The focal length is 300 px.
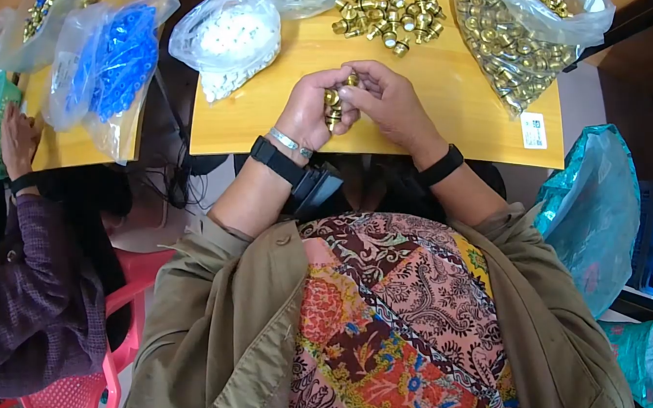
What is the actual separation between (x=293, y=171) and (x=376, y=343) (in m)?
0.215

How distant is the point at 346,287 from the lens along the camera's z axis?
0.203m

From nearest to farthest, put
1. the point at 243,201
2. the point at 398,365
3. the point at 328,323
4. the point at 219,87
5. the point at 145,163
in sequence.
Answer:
the point at 398,365
the point at 328,323
the point at 243,201
the point at 219,87
the point at 145,163

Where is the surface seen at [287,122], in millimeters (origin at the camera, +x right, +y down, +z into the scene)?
(-44, -90, 322)

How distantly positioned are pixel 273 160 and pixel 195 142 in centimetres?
16.8

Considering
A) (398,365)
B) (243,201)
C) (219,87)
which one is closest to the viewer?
(398,365)

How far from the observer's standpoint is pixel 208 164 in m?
0.843

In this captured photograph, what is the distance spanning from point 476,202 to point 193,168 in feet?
2.758

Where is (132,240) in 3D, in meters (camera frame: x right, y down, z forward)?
(-0.635, 0.109, 0.815)

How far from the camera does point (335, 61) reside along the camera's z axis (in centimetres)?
39.9

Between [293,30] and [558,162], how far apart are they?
0.479 metres

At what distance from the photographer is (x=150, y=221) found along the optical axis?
87.9 cm

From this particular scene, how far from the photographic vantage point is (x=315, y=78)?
1.028 ft

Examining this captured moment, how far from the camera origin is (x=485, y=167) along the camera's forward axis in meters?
0.814

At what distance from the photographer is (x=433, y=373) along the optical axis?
0.160 metres

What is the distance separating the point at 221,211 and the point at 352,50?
11.24 inches

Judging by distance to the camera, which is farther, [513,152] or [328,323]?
[513,152]

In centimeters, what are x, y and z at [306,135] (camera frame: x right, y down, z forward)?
(-2.4, -7.7, 33.1)

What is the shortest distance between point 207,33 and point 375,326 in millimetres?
414

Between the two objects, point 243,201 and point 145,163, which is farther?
point 145,163

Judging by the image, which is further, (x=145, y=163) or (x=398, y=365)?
(x=145, y=163)

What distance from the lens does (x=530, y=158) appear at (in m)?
0.388

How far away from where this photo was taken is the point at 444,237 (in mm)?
247
